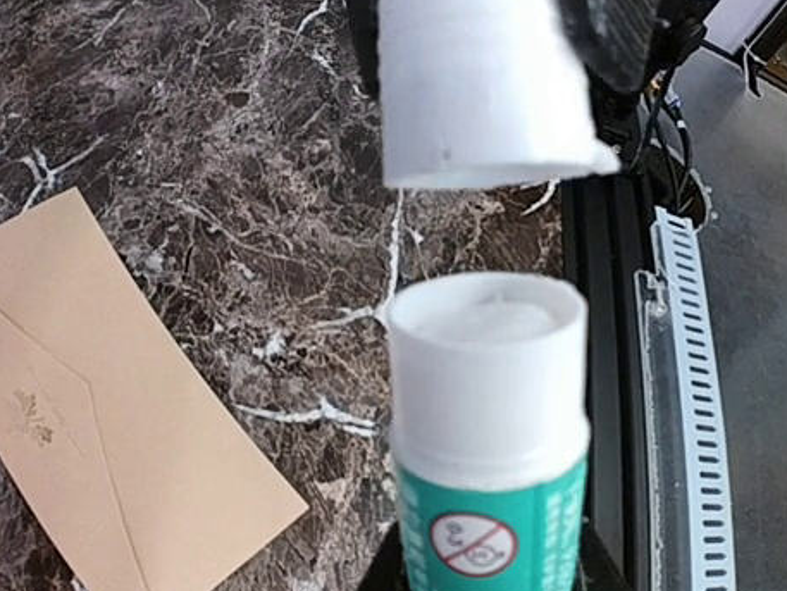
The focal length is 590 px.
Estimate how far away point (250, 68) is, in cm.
38.7
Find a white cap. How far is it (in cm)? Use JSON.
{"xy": [484, 74], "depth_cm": 5.6}
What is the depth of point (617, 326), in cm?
39.0
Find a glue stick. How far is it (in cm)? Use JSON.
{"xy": [489, 505], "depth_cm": 5.7}
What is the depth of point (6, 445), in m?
0.199
